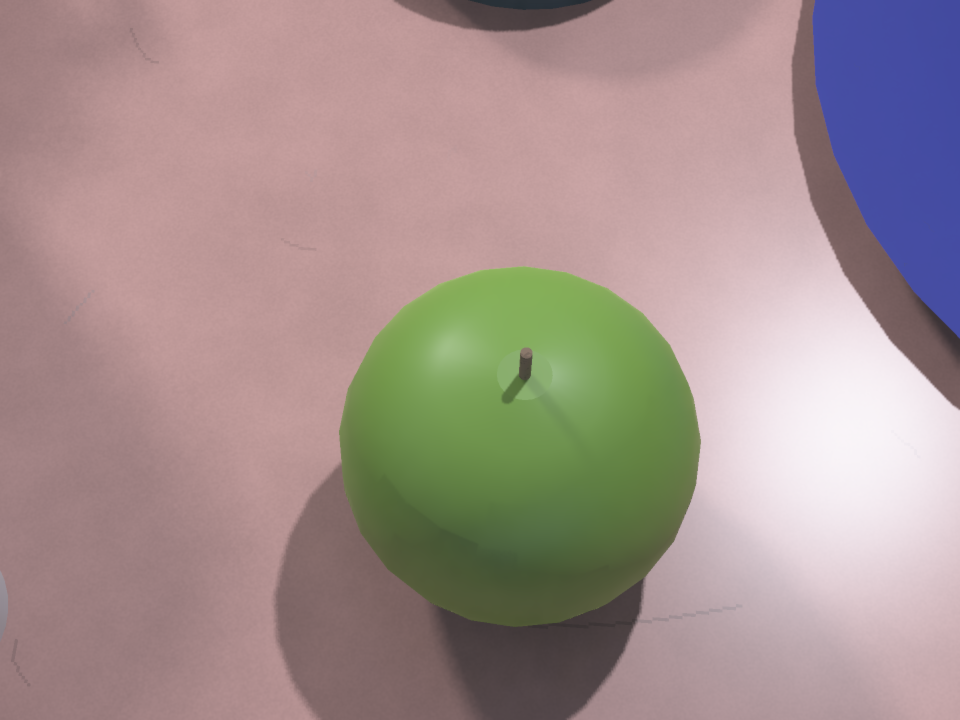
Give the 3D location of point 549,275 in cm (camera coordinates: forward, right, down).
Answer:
(41.2, 1.5, -1.8)

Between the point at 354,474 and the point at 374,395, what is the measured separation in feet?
0.060

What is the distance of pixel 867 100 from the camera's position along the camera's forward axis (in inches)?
19.31

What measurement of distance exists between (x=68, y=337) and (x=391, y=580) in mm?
103

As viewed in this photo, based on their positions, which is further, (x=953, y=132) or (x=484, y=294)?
(x=953, y=132)

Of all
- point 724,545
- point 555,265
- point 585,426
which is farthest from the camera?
point 555,265

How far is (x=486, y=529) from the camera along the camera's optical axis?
1.269 ft

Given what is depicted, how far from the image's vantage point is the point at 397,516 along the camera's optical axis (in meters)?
0.395

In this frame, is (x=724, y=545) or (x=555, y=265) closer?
(x=724, y=545)

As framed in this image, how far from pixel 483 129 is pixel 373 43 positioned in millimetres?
40

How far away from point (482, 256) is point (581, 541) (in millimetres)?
116

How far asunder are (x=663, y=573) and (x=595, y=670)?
2.9 cm

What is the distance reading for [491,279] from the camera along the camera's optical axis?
0.408m

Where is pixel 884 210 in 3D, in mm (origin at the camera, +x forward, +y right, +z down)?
(475, 101, -37)

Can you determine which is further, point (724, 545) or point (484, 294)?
point (724, 545)

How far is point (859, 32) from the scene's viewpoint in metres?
0.500

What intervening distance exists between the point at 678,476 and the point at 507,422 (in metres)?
0.041

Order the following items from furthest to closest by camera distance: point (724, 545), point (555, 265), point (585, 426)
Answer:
point (555, 265)
point (724, 545)
point (585, 426)

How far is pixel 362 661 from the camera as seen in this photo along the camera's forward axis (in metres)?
0.438

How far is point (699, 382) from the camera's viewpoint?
47.0 cm

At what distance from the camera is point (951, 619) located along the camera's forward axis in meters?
0.444

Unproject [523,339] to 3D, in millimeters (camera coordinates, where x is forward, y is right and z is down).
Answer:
(393, 9, -4)

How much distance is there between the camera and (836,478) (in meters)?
0.459
